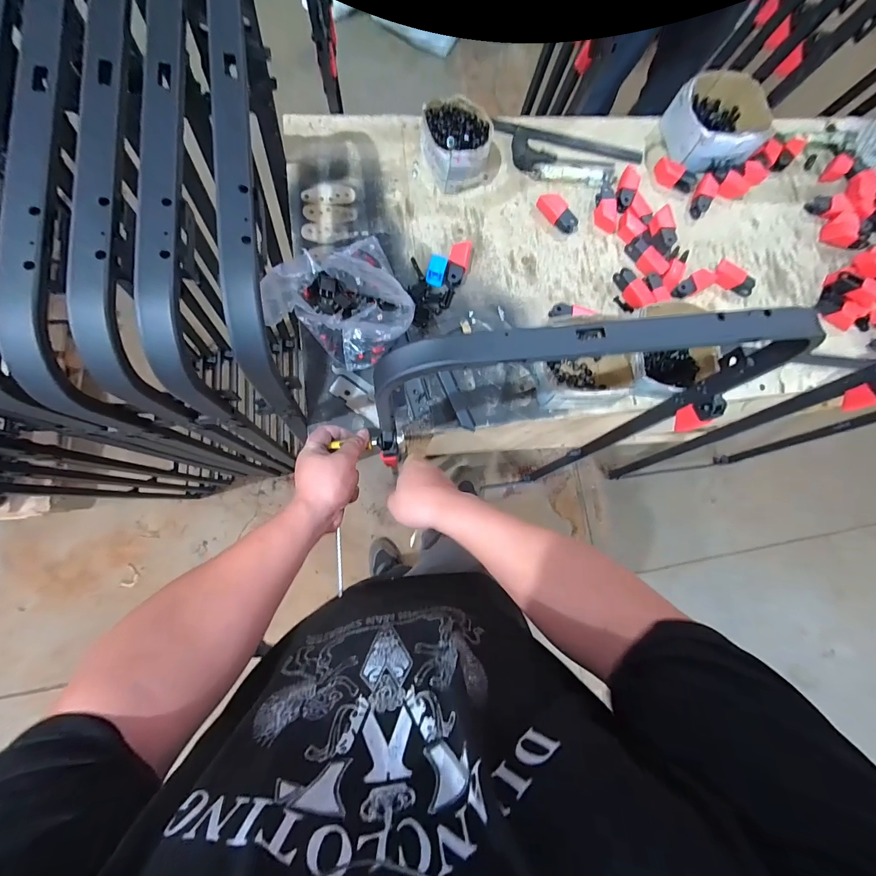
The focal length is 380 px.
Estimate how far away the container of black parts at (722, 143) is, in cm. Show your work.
Endpoints: (659, 122), (772, 122)
Actual size ≈ 23.6 cm
Size in pixels = 772 - 659 = 113 px
Depth = focal length * actual size / size in pixels = 380 * 23.6 / 113 = 79.4 cm
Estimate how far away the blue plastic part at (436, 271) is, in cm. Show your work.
Endpoints: (441, 255), (432, 287)
Actual size ≈ 5.9 cm
Size in pixels = sqrt((441 - 432)^2 + (287 - 255)^2) = 33 px
Depth = focal length * actual size / size in pixels = 380 * 5.9 / 33 = 67.9 cm
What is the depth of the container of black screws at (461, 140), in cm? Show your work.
Endpoints: (456, 97), (456, 192)
Actual size ≈ 17.3 cm
Size in pixels = 192 - 97 = 95 px
Depth = focal length * actual size / size in pixels = 380 * 17.3 / 95 = 69.2 cm
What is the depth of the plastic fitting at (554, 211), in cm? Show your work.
Endpoints: (542, 194), (574, 232)
Actual size ≈ 9.3 cm
Size in pixels = sqrt((574 - 542)^2 + (232 - 194)^2) = 50 px
Depth = focal length * actual size / size in pixels = 380 * 9.3 / 50 = 70.7 cm
